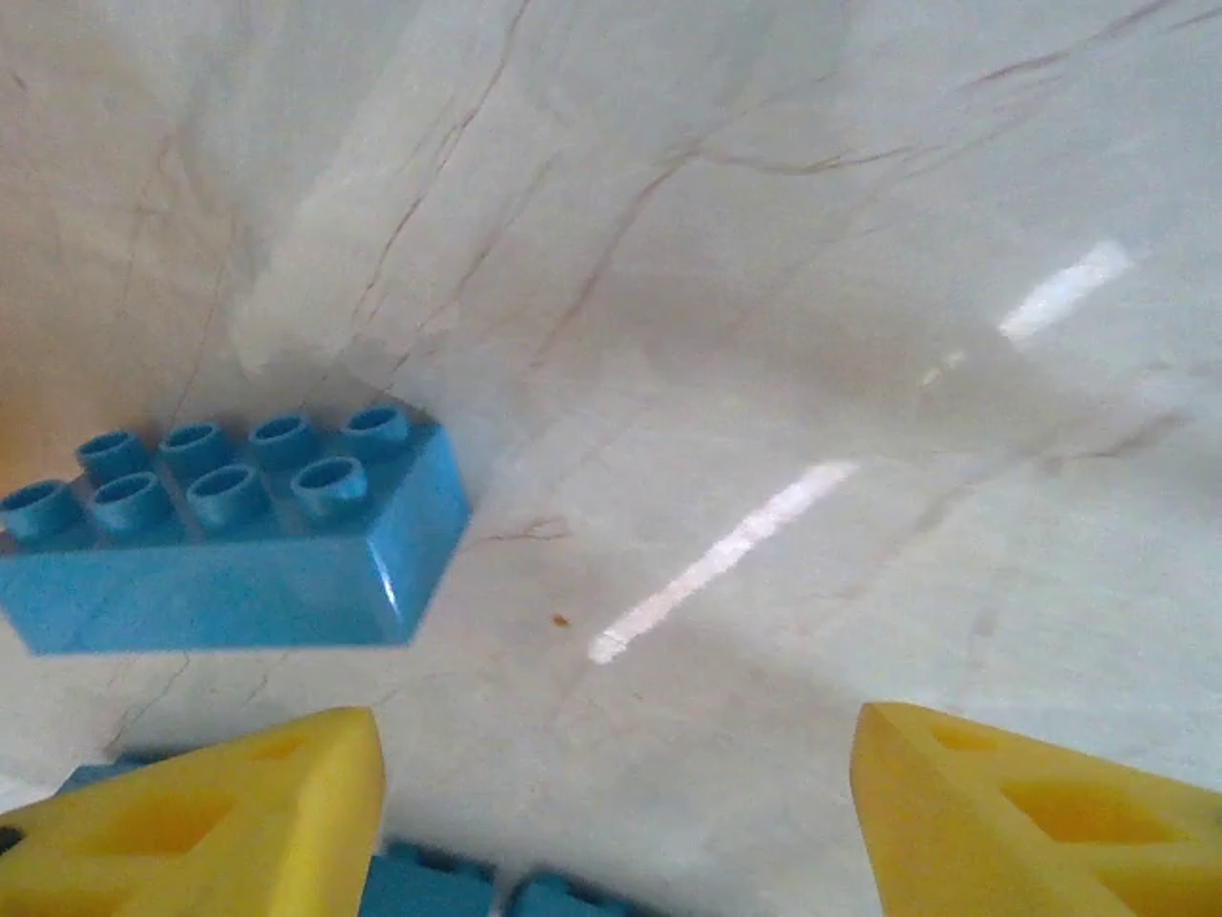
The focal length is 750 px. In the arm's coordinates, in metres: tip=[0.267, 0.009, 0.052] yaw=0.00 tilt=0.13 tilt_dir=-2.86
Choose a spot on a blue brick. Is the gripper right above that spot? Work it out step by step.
Blue brick: pixel (413, 883)
Spot straight below the gripper: (642, 553)
Offset right in the picture ≈ -0.052 m
Offset up in the picture ≈ -0.094 m
Picture right, in the arm's axes = (cos(yaw), sin(yaw)) = (cos(0.00), sin(0.00)) = (1.000, 0.000)
Picture up, in the arm's axes = (-sin(yaw), cos(yaw)) = (0.000, 1.000)
Move = offset right · picture right + offset up · picture up = -0.052 · (1.000, 0.000) + (-0.094) · (0.000, 1.000) = (-0.052, -0.094) m
Goal = tip + move = (0.267, 0.009) + (-0.052, -0.094) = (0.215, -0.085) m
Distance to move = √((-0.052)² + (-0.094)²) = 0.107 m
Lined up (within 0.02 m)? 0.107 ≥ 0.02, so no
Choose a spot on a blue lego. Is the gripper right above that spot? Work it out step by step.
Blue lego: pixel (294, 535)
Spot straight below the gripper: (642, 553)
Offset right in the picture ≈ -0.043 m
Offset up in the picture ≈ 0.021 m
Picture right, in the arm's axes = (cos(yaw), sin(yaw)) = (cos(0.00), sin(0.00)) = (1.000, 0.000)
Picture up, in the arm's axes = (-sin(yaw), cos(yaw)) = (0.000, 1.000)
Move = offset right · picture right + offset up · picture up = -0.043 · (1.000, 0.000) + 0.021 · (0.000, 1.000) = (-0.043, 0.021) m
Goal = tip + move = (0.267, 0.009) + (-0.043, 0.021) = (0.224, 0.030) m
Distance to move = √((-0.043)² + 0.021²) = 0.048 m
Lined up (within 0.02 m)? 0.048 ≥ 0.02, so no
